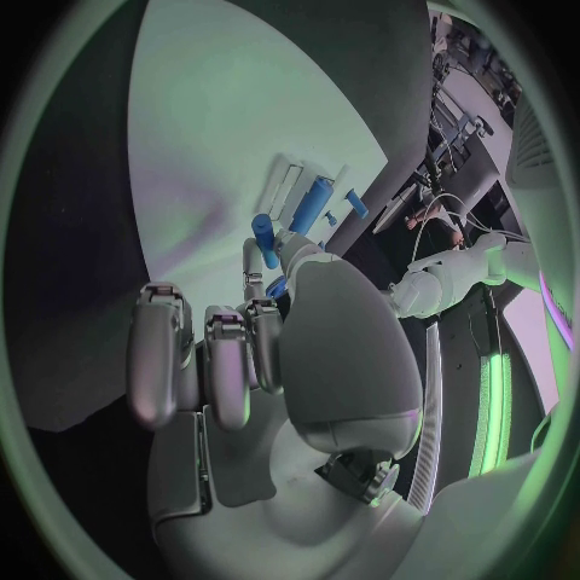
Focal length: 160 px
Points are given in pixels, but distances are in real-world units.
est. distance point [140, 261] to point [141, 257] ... 4 millimetres
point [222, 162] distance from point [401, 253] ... 2917 millimetres
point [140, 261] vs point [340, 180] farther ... Point [340, 180]
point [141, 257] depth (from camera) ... 98 millimetres
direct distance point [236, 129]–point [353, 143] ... 147 millimetres
